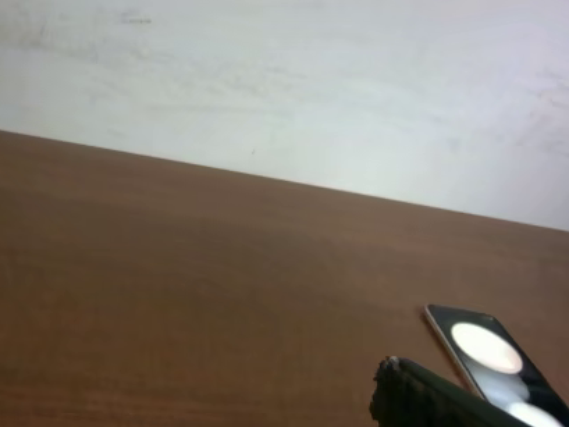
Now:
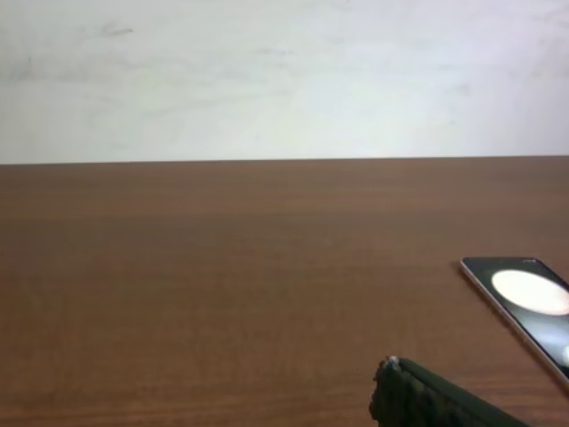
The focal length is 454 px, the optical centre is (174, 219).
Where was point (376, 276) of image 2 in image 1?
[345, 307]
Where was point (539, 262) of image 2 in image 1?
[496, 320]
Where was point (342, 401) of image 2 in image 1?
[299, 423]
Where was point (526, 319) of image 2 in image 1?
[477, 372]
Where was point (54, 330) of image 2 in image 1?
[25, 307]
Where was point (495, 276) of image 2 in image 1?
[455, 326]
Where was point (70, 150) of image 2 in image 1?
[65, 129]
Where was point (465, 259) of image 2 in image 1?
[430, 306]
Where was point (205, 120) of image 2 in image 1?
[205, 125]
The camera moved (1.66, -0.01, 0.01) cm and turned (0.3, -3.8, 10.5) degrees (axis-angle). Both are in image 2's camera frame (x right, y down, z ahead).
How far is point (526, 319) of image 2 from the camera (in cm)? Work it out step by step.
Match in image 1: (477, 372)
Lens distortion: small
Without the rotation = (477, 372) rotated by (-0.3, 3.8, -10.5) degrees = (548, 319)
Shift in x = 548 - 526 = 22 px
Pixels from centre = 548 - 174 = 374 px
Depth = (focal length * move right - pixels from centre * move ahead) / shift = (454 * 1.66 - 374 * 0.01) / 22 = (753.64 - 3.74) / 22 = 749.9 / 22 = 34.1 cm
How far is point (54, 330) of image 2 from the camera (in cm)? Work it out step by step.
Match in image 1: (25, 307)
Lens distortion: small
Without the rotation = (25, 307) rotated by (-0.3, 3.8, -10.5) degrees = (76, 330)
Shift in x = 76 - 54 = 22 px
Pixels from centre = 76 - 174 = -98 px
Depth = (focal length * move right - pixels from centre * move ahead) / shift = (454 * 1.66 - (-98) * 0.01) / 22 = (753.64 - (-0.98)) / 22 = 754.62 / 22 = 34.3 cm
